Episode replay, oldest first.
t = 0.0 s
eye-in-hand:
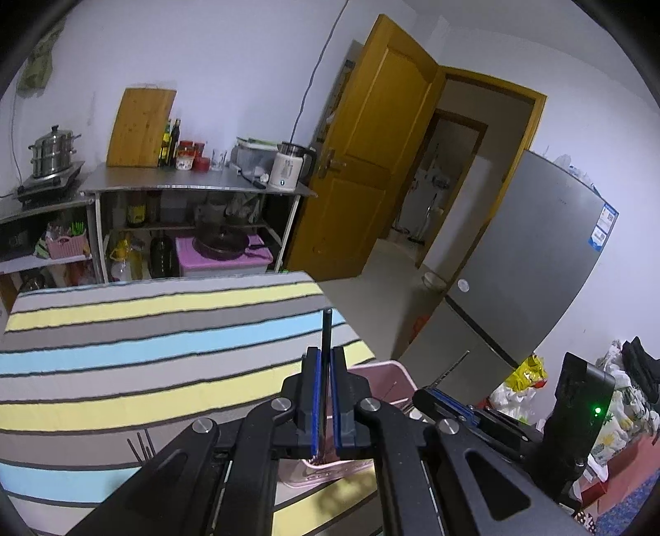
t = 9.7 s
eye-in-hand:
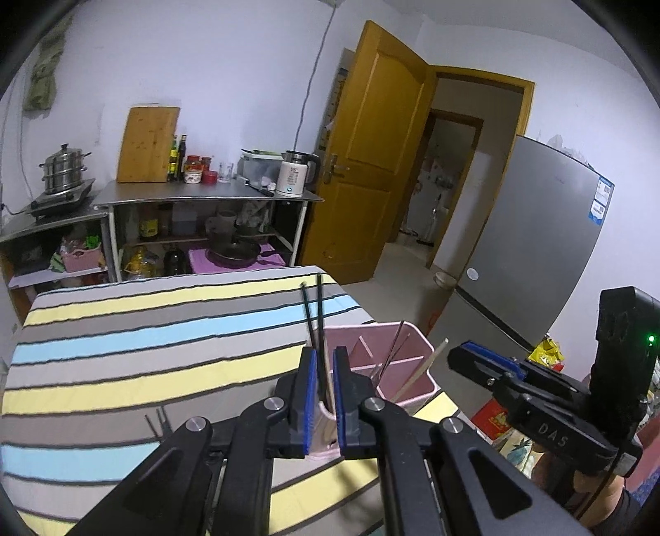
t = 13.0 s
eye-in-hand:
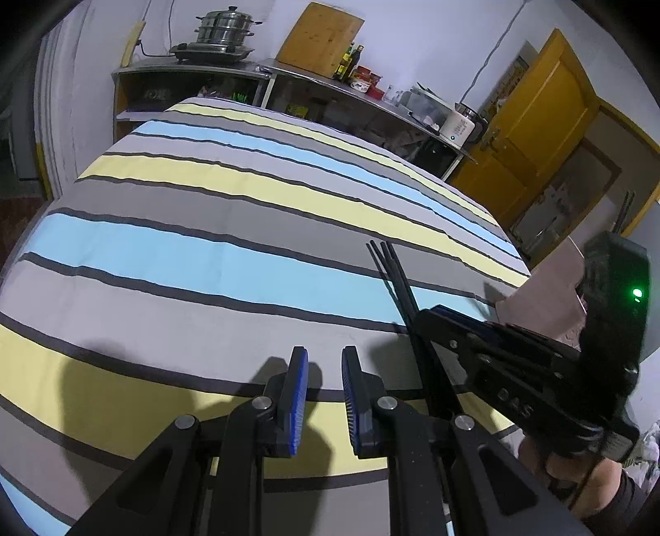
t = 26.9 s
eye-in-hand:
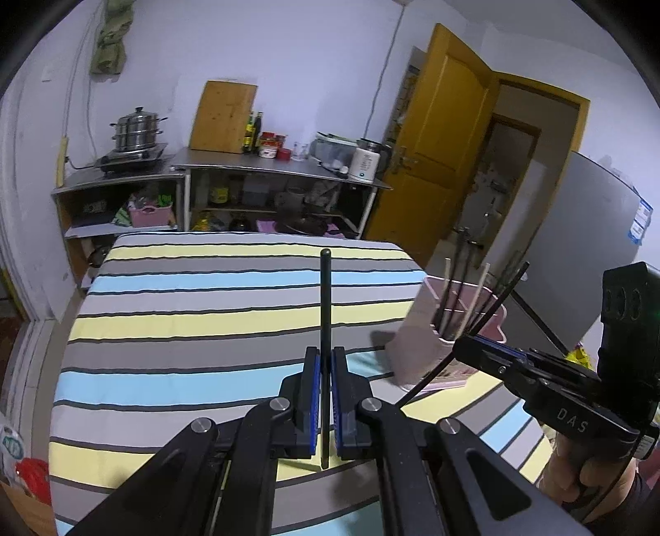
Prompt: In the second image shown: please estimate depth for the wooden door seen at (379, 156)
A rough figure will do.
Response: ~60 inches

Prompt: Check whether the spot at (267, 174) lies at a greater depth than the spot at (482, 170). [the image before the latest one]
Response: no

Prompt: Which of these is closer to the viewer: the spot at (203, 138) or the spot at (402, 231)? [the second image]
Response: the spot at (203, 138)

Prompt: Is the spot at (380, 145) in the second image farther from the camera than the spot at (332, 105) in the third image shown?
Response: yes

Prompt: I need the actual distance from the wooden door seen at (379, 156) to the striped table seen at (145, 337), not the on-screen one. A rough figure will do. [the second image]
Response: ~66 inches

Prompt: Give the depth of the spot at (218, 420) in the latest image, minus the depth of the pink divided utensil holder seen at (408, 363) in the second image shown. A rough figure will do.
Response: -2 inches

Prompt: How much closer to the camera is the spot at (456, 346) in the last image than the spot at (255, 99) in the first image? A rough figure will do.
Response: 39 inches

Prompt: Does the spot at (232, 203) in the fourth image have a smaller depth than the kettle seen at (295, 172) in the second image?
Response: no

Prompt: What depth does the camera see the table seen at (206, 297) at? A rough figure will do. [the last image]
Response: ~15 inches

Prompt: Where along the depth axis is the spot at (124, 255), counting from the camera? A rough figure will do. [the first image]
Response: ~40 inches

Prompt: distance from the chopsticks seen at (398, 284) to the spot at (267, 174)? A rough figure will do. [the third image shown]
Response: ~7 inches

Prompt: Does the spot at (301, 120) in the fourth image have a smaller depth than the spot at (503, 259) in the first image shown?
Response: no

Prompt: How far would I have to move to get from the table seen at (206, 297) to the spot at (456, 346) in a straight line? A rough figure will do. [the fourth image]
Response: ~14 inches

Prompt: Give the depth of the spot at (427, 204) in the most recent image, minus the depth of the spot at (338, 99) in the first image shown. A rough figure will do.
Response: 20 inches

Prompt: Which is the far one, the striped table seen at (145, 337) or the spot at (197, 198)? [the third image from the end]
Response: the spot at (197, 198)

